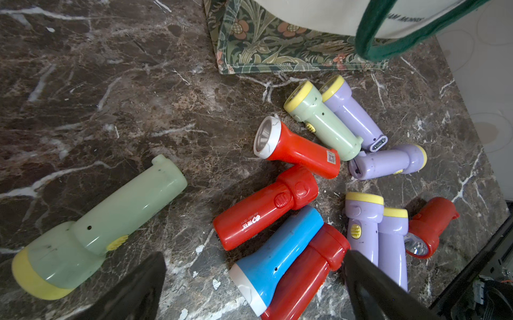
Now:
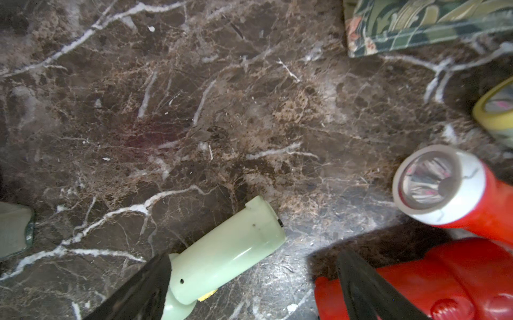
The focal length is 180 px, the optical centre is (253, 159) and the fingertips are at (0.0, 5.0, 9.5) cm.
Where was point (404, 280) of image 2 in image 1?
[264, 193]
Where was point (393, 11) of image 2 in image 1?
[238, 52]
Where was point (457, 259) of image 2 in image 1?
[286, 175]
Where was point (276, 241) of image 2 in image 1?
[180, 182]
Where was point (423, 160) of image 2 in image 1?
[263, 127]
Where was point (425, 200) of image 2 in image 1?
[264, 144]
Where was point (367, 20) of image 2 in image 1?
[226, 54]
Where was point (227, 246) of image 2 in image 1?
[138, 195]
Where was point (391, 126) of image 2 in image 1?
[248, 114]
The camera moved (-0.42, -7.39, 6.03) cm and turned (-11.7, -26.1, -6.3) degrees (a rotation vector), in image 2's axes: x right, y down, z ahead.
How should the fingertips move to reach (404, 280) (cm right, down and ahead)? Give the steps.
Match in image 1: (264, 193)
Lens distortion: small
Without the rotation = (264, 193) rotated by (11.7, 26.1, 6.3) degrees = (352, 163)
Shift in y = 163 - 280 = -117 px
Pixels from centre = 163 - 159 = 4 px
Depth = (focal length × move down - pixels from centre × move ahead) / shift = (180 × (-7.39) - 4 × 6.03) / (-117) = (-1330.2 - 24.12) / (-117) = -1354.32 / (-117) = 11.6 cm
Right of the camera ≈ 9.8 cm
Down from the camera ≈ 7.4 cm
Offset = (right, down, depth) - fingertips = (9.8, 7.4, 11.6) - (0.0, 5.0, 9.5) = (9.8, 2.4, 2.1) cm
If I closed now, would that point be between the fingertips? no
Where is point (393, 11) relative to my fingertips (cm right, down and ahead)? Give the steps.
Match in image 1: (238, 52)
Lens distortion: small, but non-square pixels can throw off triangulation
Estimated depth ≈ 12.9 cm
Right of the camera ≈ 10.0 cm
Down from the camera ≈ -10.1 cm
Offset = (right, down, depth) - fingertips = (10.0, -10.1, 12.9) - (0.0, 5.0, 9.5) = (10.0, -15.1, 3.4) cm
If I closed now, would that point be between the fingertips? no
